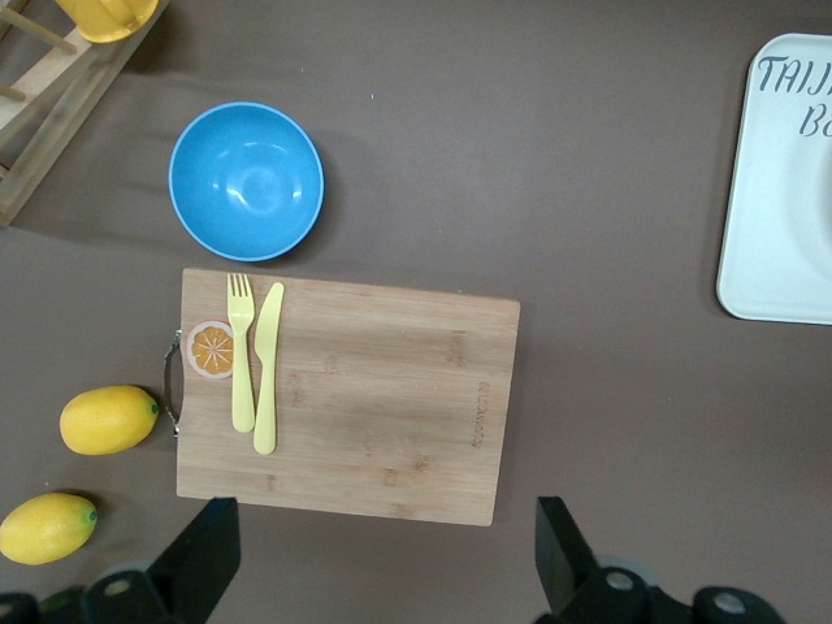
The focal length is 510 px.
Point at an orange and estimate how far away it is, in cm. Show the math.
Location: (209, 347)
Opposite edges: (209, 320), (209, 377)
Span in the image = 377 - 320 = 57 px
Physical span ≈ 5.7 cm
Distance from the camera = focal length · physical span / span in the image = 510 · 5.7 / 57 = 51.0 cm
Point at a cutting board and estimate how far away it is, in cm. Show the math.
Location: (394, 382)
Opposite edges: (185, 381), (505, 414)
Span in the image = √((505 - 185)² + (414 - 381)²) = 322 px
Physical span ≈ 32.0 cm
Distance from the camera = focal length · physical span / span in the image = 510 · 32.0 / 322 = 50.7 cm
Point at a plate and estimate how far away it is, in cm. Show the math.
Location: (775, 263)
Opposite edges: (774, 39), (774, 320)
Span in the image = 320 - 39 = 281 px
Physical span ≈ 26.8 cm
Distance from the camera = focal length · physical span / span in the image = 510 · 26.8 / 281 = 48.6 cm
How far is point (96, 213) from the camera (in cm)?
48.2
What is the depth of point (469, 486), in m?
0.516
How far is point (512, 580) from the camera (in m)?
0.544
